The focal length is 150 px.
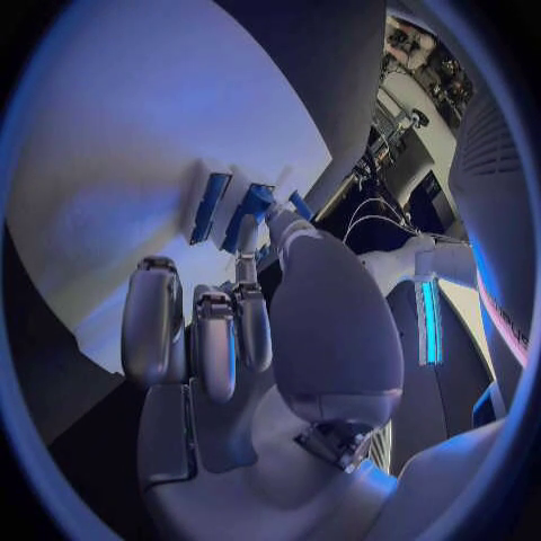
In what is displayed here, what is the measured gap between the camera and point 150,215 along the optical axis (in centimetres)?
7.8

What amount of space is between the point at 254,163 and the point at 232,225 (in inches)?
1.93

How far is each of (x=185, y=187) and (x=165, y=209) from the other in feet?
0.06

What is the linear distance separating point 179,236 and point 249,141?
0.274 ft

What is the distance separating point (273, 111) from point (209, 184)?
6.7cm

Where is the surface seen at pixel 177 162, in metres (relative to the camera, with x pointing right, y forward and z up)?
(-0.051, 0.071, 0.050)

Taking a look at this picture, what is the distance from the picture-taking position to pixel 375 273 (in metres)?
0.33

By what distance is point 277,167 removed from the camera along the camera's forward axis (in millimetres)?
154

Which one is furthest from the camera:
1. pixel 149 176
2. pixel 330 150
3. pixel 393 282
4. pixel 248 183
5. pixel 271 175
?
pixel 393 282

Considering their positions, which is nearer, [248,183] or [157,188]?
[157,188]

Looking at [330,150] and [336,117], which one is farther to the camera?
[330,150]

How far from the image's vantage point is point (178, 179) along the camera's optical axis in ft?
0.26

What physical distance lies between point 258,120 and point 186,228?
0.09 metres

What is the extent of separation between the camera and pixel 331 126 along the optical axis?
17.0 centimetres

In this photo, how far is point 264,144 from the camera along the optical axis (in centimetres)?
11.3

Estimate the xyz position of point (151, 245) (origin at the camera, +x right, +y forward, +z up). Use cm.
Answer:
(-8.7, 9.5, 1.5)

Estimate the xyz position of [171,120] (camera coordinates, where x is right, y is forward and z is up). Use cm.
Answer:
(-4.6, 5.1, 5.8)

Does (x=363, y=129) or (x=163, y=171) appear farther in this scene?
(x=363, y=129)

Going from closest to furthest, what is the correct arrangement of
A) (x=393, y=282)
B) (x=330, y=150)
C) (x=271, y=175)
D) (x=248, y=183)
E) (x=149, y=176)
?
(x=149, y=176) < (x=248, y=183) < (x=271, y=175) < (x=330, y=150) < (x=393, y=282)

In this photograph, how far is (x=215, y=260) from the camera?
208 millimetres

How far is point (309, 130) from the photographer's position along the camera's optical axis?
0.462 feet

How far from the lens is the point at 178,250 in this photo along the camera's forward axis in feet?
0.41

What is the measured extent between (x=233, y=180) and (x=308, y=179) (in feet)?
0.65
